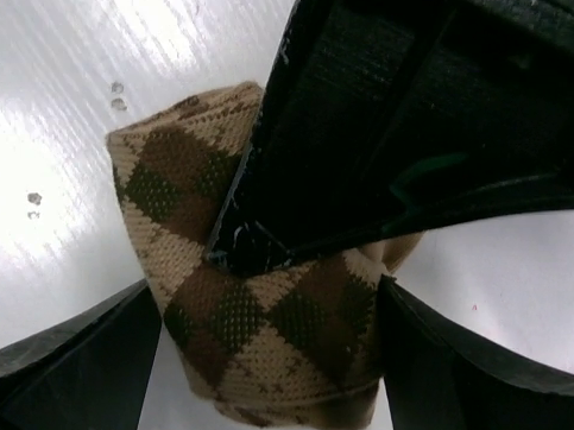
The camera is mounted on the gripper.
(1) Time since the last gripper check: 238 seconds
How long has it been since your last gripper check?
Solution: It has been 238 seconds since the last gripper check.
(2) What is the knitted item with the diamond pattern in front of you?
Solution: It looks like a folded or rolled-up argyle sock.
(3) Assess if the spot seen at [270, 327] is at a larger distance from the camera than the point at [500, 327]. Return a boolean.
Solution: False
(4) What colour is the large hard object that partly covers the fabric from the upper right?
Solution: It is black.
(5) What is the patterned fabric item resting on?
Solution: A pale, smooth surface.
